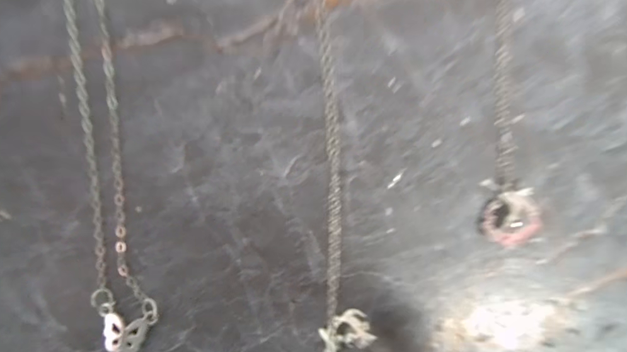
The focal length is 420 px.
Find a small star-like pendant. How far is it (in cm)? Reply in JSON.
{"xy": [346, 335], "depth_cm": 11.4}
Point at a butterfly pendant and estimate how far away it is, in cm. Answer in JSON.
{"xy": [125, 335], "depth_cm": 10.5}
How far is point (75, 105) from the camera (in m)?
0.101
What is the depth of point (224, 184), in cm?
10.7
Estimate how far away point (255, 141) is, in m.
0.108
